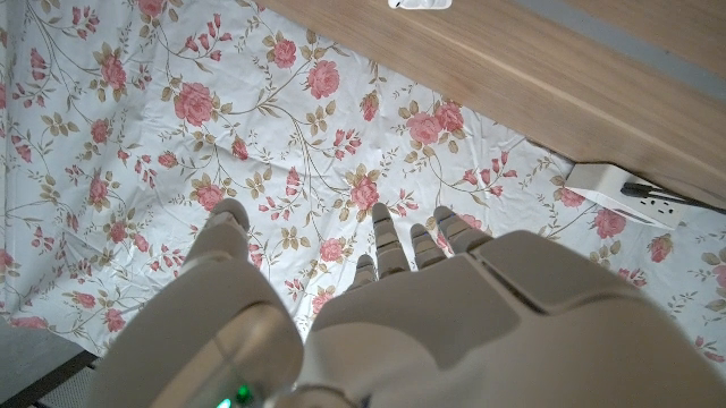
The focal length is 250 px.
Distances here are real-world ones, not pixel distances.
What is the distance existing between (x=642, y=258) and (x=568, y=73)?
442mm

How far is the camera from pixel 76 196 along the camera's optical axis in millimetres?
597

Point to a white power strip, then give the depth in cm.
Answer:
[615,187], 39.0 cm

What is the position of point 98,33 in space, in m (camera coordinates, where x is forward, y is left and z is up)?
(0.517, 0.529, 0.331)

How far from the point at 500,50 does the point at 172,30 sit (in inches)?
23.08

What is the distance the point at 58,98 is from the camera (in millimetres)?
549

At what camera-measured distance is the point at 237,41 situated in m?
0.482

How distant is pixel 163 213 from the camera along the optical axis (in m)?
0.551

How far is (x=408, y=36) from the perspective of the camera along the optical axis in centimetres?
32.1

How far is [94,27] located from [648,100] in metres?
0.885

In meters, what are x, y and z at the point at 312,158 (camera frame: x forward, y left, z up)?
(0.499, 0.088, 0.094)

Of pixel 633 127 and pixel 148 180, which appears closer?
pixel 633 127

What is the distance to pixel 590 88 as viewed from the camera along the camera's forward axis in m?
0.255

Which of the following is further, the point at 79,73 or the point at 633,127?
the point at 79,73

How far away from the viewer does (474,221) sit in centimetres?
47.7

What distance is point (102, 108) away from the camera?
553mm

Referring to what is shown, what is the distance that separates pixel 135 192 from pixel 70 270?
25.1cm

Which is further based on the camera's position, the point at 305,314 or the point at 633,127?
the point at 305,314

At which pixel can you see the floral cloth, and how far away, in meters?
(170, 125), 0.530 meters
